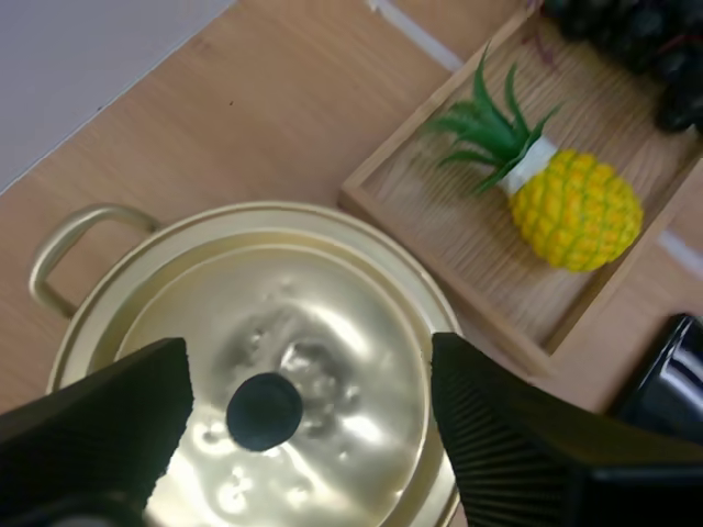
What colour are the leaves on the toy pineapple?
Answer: Green.
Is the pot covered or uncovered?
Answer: The pot is covered with its lid.
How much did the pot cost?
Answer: Can't tell from the photo.
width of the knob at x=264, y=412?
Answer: 0.028 m
